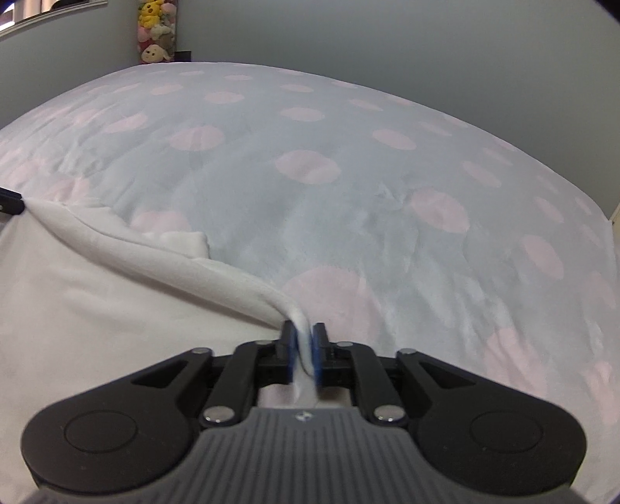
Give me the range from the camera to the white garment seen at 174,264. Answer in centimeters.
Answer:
I'd say 14.7 cm.
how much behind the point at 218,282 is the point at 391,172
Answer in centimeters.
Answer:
The point at 391,172 is 15.9 cm farther back.
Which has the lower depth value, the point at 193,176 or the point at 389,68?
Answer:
That would be the point at 193,176.
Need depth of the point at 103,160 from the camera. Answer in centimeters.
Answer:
It's 26.4 cm away.
